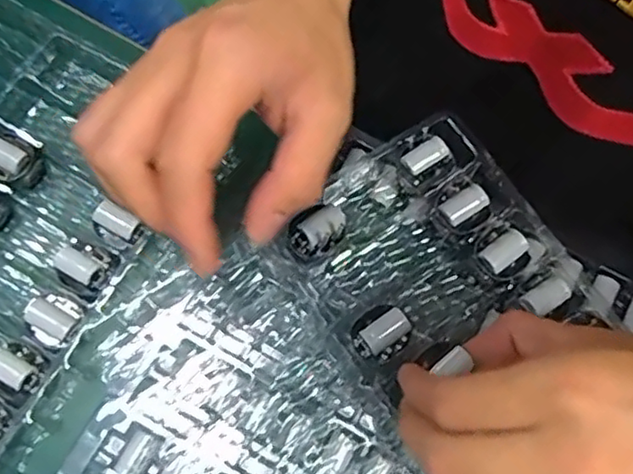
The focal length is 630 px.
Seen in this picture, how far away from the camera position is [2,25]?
1.185 feet

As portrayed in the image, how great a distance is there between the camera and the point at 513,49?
0.925 feet

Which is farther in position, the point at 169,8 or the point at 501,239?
the point at 169,8

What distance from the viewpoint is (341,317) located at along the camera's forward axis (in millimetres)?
299

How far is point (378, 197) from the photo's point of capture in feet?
1.048

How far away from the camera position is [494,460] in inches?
8.10

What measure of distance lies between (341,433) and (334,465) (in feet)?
0.046

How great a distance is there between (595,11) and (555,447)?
6.44 inches

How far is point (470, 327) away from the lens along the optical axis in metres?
0.303

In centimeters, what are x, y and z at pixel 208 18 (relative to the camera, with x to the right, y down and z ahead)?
(-3.8, -7.8, 22.6)

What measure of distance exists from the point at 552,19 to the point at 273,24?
117 millimetres

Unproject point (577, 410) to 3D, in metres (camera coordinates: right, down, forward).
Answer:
(0.081, 0.054, 0.196)

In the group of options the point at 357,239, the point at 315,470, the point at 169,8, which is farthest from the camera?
the point at 169,8

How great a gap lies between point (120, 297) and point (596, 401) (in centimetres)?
21.2

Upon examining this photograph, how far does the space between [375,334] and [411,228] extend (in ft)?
0.211

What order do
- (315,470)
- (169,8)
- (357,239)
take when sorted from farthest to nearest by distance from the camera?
(169,8), (357,239), (315,470)

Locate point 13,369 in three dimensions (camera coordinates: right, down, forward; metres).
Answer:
(-0.138, 0.060, 0.289)

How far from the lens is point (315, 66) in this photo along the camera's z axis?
237mm

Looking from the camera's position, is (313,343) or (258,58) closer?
(258,58)

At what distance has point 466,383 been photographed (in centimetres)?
21.9

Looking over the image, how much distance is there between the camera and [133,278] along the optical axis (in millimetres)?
307

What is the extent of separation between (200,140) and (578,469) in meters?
0.159

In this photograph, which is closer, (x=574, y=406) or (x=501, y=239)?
(x=574, y=406)
